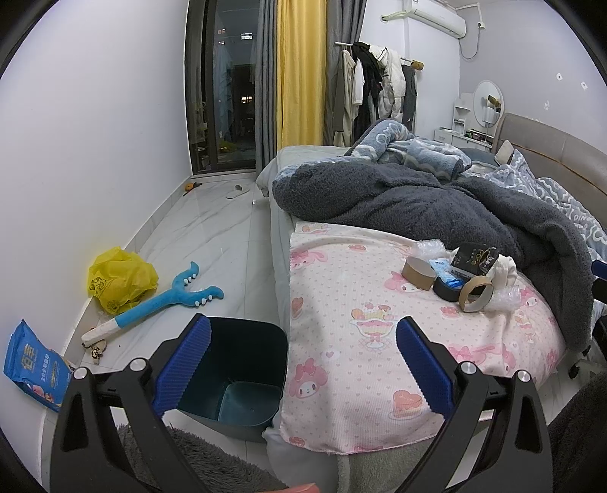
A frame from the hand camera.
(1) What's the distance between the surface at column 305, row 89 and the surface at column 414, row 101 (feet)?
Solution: They're about 3.2 feet apart.
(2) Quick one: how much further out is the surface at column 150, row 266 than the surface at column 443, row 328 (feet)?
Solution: Roughly 2.1 feet.
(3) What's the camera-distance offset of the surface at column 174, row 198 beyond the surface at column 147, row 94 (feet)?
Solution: The surface at column 174, row 198 sits 2.2 feet further back.
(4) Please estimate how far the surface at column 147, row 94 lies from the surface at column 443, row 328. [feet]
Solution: 6.1 feet or so.
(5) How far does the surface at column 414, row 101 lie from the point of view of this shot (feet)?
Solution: The depth is 5.3 feet.
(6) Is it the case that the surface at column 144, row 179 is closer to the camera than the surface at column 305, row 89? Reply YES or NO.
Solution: YES
